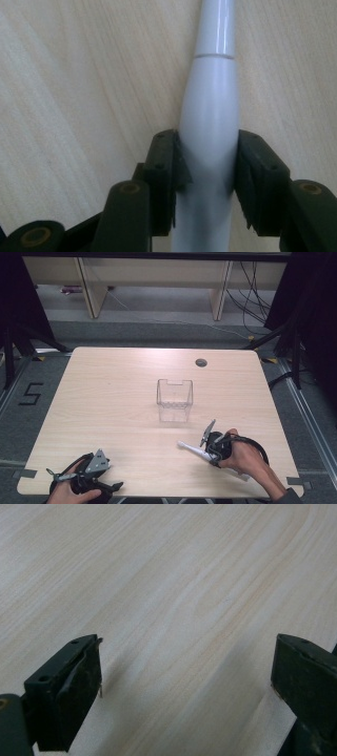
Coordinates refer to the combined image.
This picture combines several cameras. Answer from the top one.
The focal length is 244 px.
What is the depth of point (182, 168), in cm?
8.8
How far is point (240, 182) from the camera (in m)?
0.088
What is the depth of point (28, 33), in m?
0.106
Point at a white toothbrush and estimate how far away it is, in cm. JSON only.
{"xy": [209, 116], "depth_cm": 8.3}
